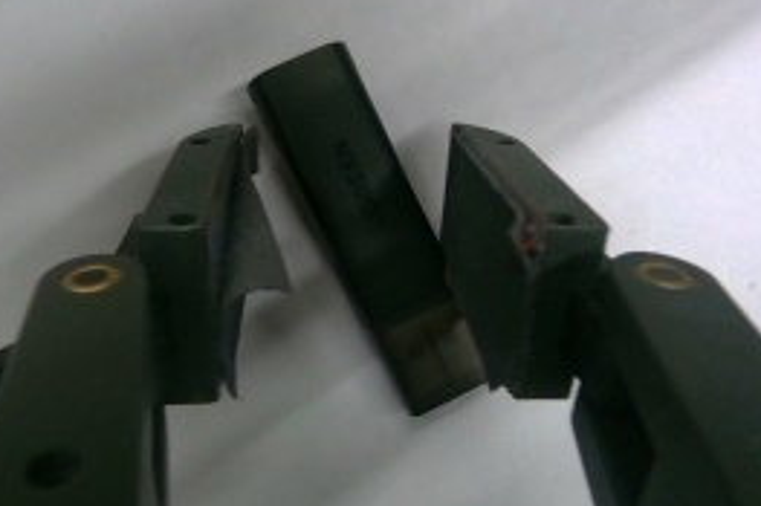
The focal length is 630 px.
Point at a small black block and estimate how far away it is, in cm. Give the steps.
Pixel: (360, 218)
Endpoints: (291, 62), (450, 396)
Apparent size = sqrt((450 - 291)^2 + (396 - 62)^2) = 370 px
True size ≈ 6.2 cm
Depth = focal length * true size / apparent size = 630 * 6.2 / 370 = 10.6 cm
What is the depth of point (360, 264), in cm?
10.6
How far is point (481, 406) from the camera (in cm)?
10.7
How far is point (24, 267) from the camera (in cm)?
10.6
